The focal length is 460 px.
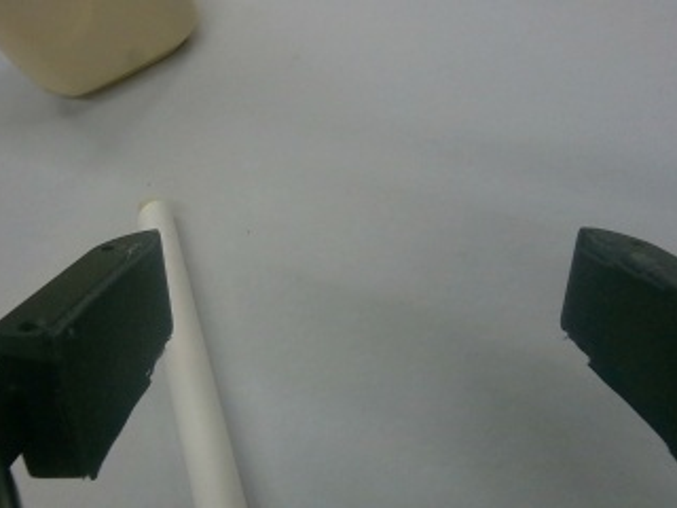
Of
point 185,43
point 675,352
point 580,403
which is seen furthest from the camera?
point 185,43

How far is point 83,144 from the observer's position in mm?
196

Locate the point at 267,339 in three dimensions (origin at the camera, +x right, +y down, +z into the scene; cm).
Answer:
(-2.2, 2.6, 14.0)

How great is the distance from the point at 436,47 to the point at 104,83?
0.145 meters

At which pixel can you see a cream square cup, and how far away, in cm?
(81,37), 18.2 cm

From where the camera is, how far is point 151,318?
8.7 centimetres

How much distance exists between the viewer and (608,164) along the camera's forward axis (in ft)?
0.487

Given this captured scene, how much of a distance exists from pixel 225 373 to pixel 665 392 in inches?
4.27

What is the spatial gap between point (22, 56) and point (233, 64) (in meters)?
0.083

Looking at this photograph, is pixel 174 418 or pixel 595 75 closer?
pixel 174 418

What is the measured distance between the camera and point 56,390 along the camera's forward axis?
63 millimetres

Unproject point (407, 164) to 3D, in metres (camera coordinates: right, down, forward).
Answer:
(0.024, -0.032, 0.162)

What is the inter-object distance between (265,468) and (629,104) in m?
0.166

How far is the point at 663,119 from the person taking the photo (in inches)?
6.01

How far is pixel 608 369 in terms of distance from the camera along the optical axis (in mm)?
85

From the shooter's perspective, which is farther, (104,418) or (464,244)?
(464,244)

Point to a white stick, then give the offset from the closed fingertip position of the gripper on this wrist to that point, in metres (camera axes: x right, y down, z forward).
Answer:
(193, 390), offset (-0.051, 0.032, 0.023)

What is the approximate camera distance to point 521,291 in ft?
0.440

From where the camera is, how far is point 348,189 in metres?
0.161
